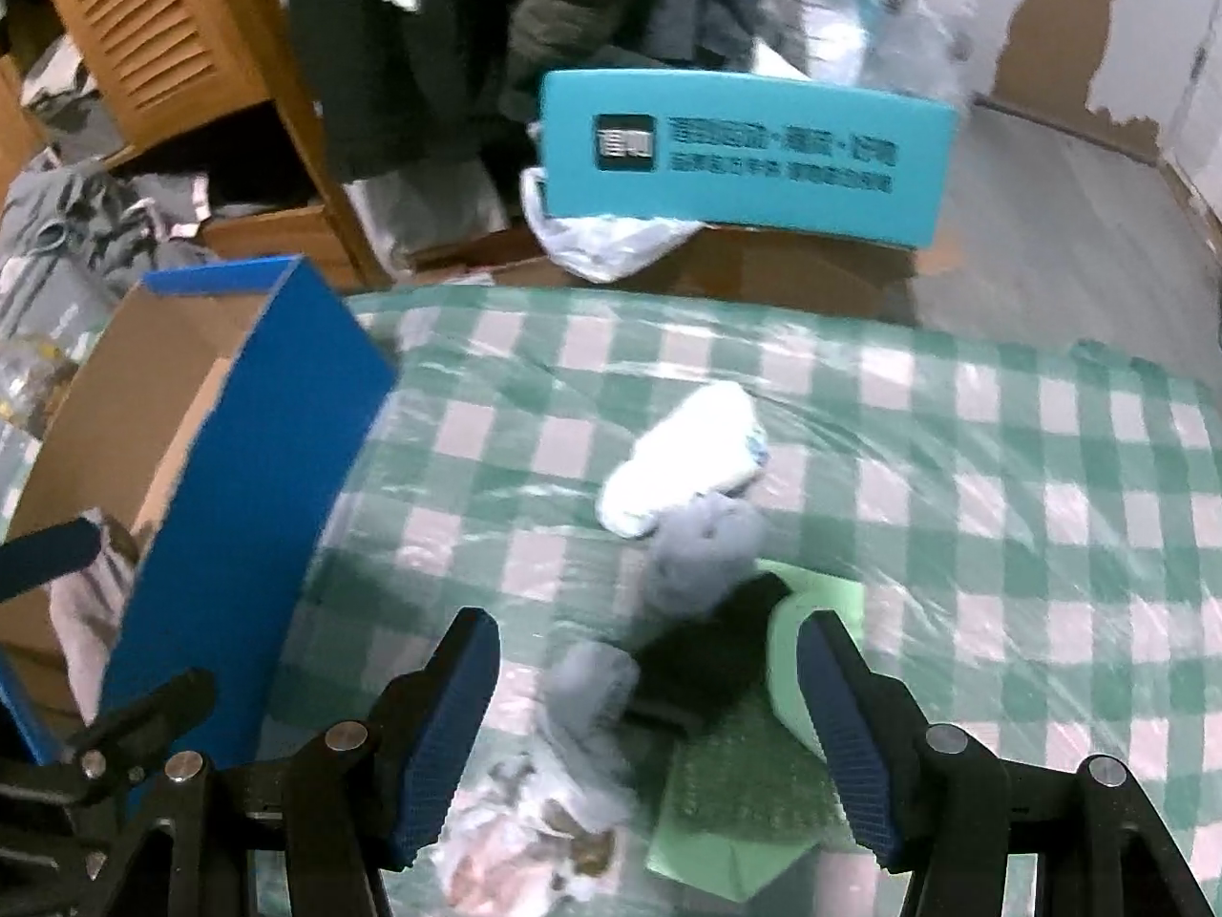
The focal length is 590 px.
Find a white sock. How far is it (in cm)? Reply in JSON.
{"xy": [689, 458], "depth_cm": 28.3}
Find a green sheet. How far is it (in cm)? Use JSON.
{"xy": [741, 822], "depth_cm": 23.2}
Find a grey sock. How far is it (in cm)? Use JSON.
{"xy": [707, 548], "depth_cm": 25.4}
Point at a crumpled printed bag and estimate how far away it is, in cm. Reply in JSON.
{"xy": [521, 851], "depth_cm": 20.6}
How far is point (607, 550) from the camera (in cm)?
30.2
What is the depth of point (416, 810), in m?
0.068
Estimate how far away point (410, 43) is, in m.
0.436
